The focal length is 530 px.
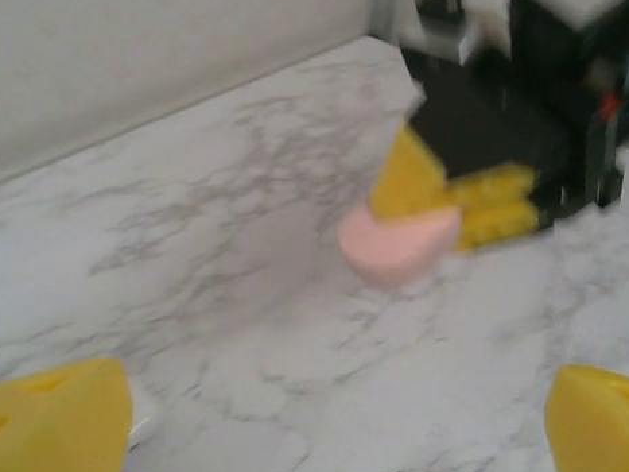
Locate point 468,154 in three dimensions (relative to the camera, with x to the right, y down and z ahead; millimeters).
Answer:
(60, -32, 202)

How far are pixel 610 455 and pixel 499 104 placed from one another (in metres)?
0.160

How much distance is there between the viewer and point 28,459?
0.217ft

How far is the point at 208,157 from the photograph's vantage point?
572 mm

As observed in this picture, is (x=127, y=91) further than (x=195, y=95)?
No

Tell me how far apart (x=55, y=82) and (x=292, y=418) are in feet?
1.388

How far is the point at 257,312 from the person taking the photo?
42.2 centimetres

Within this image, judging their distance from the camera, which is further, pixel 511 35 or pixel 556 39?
pixel 511 35

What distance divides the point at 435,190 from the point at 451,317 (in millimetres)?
242

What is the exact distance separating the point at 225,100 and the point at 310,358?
15.32 inches

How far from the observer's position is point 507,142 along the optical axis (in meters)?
0.197

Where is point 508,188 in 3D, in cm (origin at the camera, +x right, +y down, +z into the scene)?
(7.8, -1.9, 20.7)

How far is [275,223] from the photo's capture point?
499 millimetres

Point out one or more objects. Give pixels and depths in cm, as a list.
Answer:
- case (396,243): 22.0 cm

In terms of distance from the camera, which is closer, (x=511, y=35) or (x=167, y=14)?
(x=511, y=35)

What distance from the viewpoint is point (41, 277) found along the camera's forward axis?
1.449 feet

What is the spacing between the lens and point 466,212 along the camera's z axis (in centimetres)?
22.9

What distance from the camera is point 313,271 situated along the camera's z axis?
45.5cm
